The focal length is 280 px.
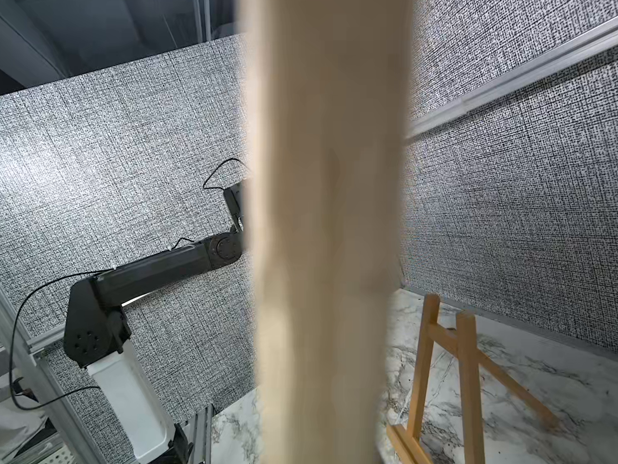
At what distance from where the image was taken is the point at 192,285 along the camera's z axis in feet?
2.951

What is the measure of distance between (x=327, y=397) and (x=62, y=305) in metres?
1.029

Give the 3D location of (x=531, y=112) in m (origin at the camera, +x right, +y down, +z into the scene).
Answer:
(0.370, -0.184, 0.443)

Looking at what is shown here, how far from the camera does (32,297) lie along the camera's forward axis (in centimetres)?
79.7

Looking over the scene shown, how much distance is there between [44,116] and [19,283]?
42.6 centimetres

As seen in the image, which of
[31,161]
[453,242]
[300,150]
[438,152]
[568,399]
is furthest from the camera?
[31,161]

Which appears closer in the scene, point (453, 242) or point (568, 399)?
point (568, 399)

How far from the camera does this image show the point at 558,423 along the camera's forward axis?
1.369 feet

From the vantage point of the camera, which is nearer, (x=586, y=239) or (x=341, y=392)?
(x=341, y=392)

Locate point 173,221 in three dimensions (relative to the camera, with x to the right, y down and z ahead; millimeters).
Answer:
(-418, -30, 894)

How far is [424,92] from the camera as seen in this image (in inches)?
25.29

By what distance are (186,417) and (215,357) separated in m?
0.187

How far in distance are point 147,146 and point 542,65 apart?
0.957 metres

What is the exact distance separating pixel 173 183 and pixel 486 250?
0.893 m

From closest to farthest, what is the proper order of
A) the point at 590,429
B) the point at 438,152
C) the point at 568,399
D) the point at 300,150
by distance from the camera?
the point at 300,150
the point at 590,429
the point at 568,399
the point at 438,152

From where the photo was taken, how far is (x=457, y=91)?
22.00 inches

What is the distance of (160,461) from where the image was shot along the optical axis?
0.513 m

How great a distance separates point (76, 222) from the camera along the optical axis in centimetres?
82.8

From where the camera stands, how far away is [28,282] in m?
0.798

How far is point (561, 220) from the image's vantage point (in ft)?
1.518

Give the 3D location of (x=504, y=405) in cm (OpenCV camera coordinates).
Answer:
(35.2, 29.0, 48.5)

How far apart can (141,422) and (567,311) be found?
2.637 ft

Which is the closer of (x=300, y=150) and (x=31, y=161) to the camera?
(x=300, y=150)
